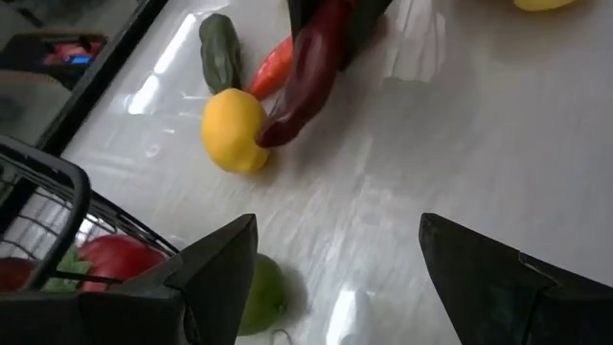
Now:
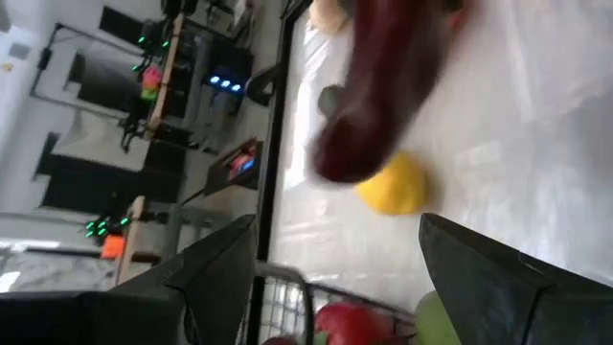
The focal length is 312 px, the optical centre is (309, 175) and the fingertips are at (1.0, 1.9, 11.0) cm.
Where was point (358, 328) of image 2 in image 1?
[135, 267]
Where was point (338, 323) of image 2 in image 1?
[113, 257]
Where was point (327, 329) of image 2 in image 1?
[93, 260]
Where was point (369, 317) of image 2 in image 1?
[153, 260]
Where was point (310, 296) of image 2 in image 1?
[82, 213]
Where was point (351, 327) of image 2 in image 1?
[127, 265]
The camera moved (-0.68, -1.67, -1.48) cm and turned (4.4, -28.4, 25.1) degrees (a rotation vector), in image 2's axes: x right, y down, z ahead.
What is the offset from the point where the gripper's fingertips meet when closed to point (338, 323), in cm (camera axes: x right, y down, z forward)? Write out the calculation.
Same point in image 1: (113, 257)
Lens distortion: small
With the camera's turn undone = (113, 257) rotated by (-4.4, 28.4, -25.1) degrees = (332, 307)
Parallax in y = 307 - 323 = -16 px
Pixels from centre = 307 - 175 = 132 px
Depth = (focal length · move down - pixels from centre · move ahead) / parallax = (312 · (-1.67) - 132 · (-1.48)) / (-16) = (-521.04 - (-195.36)) / (-16) = -325.68 / (-16) = 20.4 cm
Right of the camera = (x - centre x) · depth / focal length = (338 - 309) · 20.4 / 312 = 1.9 cm
Down from the camera = (y - centre y) · depth / focal length = (323 - 175) · 20.4 / 312 = 9.7 cm
From the fingertips = (right, down, depth) - fingertips = (1.9, 9.7, 20.4) - (1.0, 1.9, 11.0) = (0.9, 7.8, 9.4) cm
Would the fingertips close on that exact spot? no
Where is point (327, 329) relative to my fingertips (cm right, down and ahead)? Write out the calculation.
Same point in image 1: (93, 260)
Lens distortion: small
With the camera's turn undone = (93, 260) rotated by (-4.4, 28.4, -25.1) degrees = (319, 314)
Parallax in y = 314 - 329 = -15 px
Pixels from centre = 314 - 175 = 139 px
Depth = (focal length · move down - pixels from centre · move ahead) / parallax = (312 · (-1.67) - 139 · (-1.48)) / (-15) = (-521.04 - (-205.72)) / (-15) = -315.32 / (-15) = 21.0 cm
Right of the camera = (x - centre x) · depth / focal length = (327 - 309) · 21.0 / 312 = 1.2 cm
Down from the camera = (y - centre y) · depth / focal length = (329 - 175) · 21.0 / 312 = 10.4 cm
From the fingertips = (right, down, depth) - fingertips = (1.2, 10.4, 21.0) - (1.0, 1.9, 11.0) = (0.2, 8.5, 10.0) cm
Would the fingertips close on that exact spot? no
